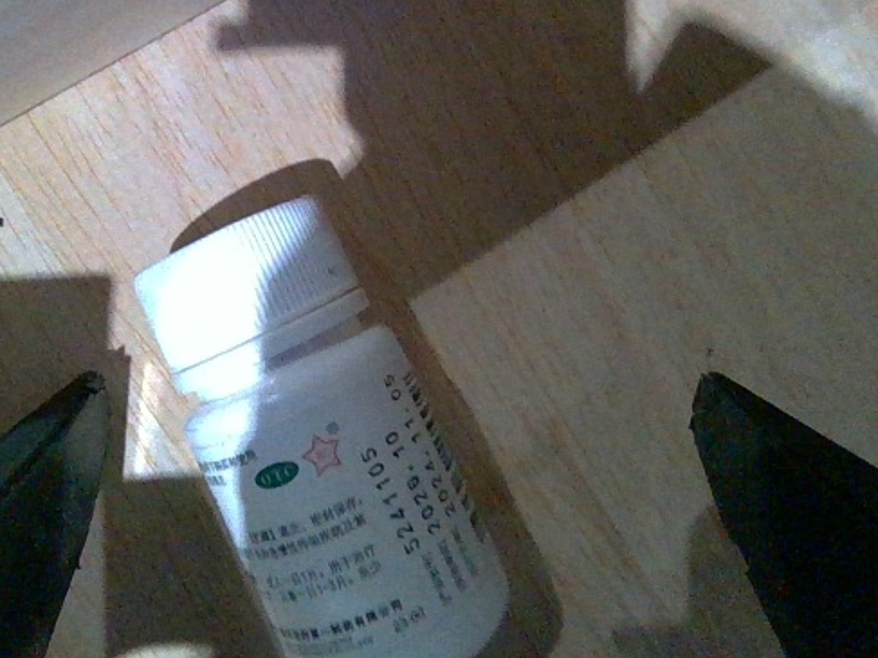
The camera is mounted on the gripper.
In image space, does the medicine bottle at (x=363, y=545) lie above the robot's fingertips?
No.
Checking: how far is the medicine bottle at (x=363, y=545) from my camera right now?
0.082 m.
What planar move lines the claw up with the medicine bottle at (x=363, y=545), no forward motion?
Left 0.005 m, then down 0.001 m.
